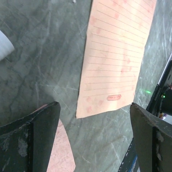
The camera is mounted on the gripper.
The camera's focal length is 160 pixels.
[request] Determine whether the point at [76, 49] is located at a distance greater than 70 millimetres from the camera. (yes/no)
[reply] yes
[request] How far back from the lens is the point at [22, 164]?
[reply] Somewhere near 81 millimetres.
[request] the depth at the point at [104, 151]?
[reply] About 257 millimetres.
[request] In this picture, how far from the camera is the letter at pixel [118, 53]?
[reply] 210 millimetres, roughly.
[request] Which one is farther, camera-wise: the point at [108, 40] or the point at [128, 72]?
[reply] It would be the point at [128, 72].
